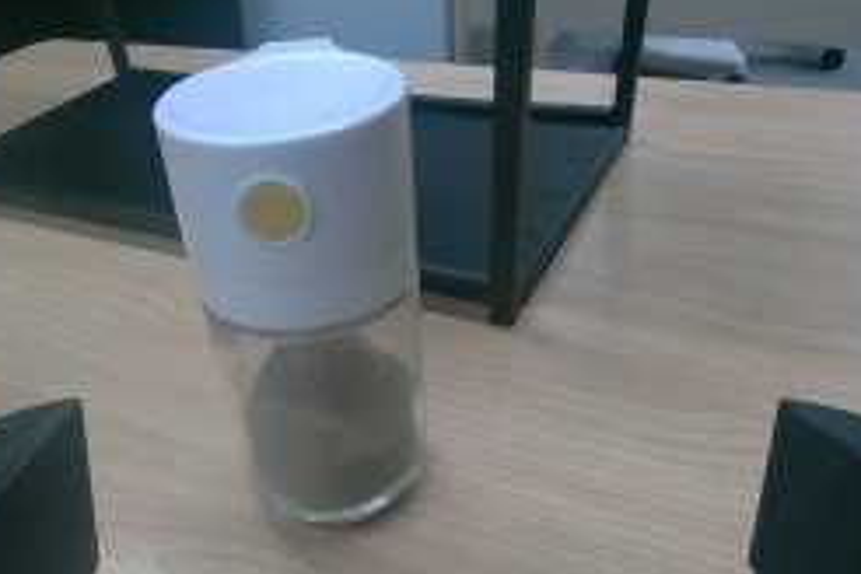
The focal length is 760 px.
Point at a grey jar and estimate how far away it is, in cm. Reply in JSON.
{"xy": [316, 295], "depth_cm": 18.2}
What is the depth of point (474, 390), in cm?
29.1
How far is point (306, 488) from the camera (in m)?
0.228
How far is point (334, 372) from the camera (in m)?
0.199
